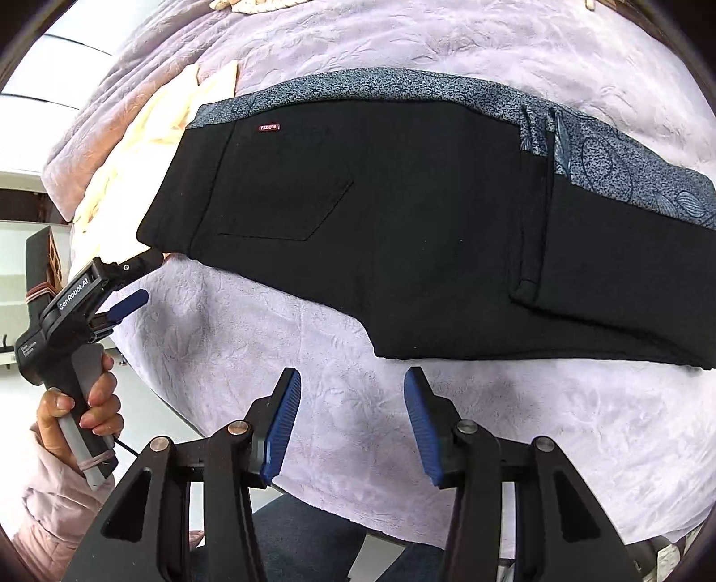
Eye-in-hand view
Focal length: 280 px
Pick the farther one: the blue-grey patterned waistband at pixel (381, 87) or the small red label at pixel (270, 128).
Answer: the small red label
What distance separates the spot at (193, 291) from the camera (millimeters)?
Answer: approximately 246 mm
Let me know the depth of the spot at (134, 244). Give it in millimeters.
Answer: approximately 282 mm
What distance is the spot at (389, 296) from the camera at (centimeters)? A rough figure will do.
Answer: approximately 17 cm
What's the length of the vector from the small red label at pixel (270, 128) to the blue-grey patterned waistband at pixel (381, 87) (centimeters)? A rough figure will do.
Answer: approximately 10 cm
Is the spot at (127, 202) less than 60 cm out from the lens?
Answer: yes
